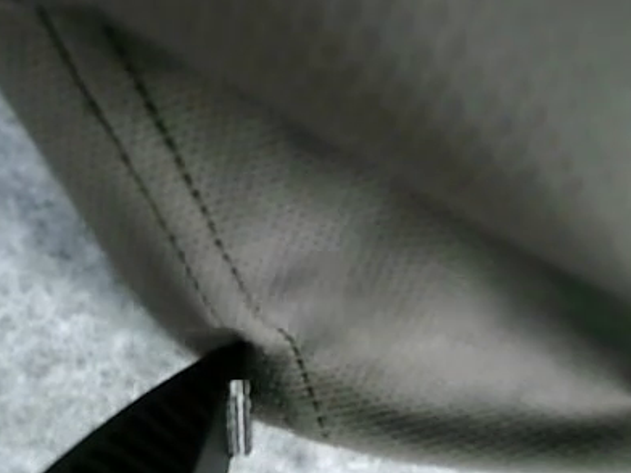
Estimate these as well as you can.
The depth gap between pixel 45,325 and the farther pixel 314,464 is 2.1 cm.
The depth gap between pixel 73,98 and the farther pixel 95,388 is 3.0 cm.
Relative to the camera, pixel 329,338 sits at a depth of 12.0 cm.
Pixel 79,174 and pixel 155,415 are 3.7 cm apart.
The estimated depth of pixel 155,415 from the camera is 10.3 cm.
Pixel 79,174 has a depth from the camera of 10.8 cm.
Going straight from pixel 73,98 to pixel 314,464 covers 8.4 cm.
